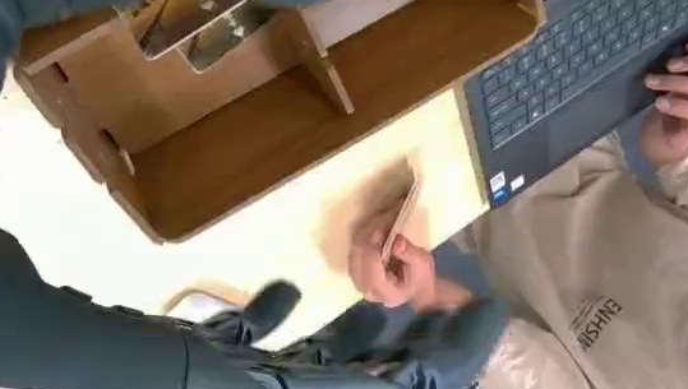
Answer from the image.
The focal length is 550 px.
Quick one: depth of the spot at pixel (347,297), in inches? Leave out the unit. 23.5
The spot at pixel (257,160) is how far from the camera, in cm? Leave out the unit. 24.9
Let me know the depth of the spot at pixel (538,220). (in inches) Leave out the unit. 33.0
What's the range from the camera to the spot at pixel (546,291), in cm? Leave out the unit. 80.0
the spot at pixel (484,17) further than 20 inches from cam no
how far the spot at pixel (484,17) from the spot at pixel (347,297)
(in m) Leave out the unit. 0.390
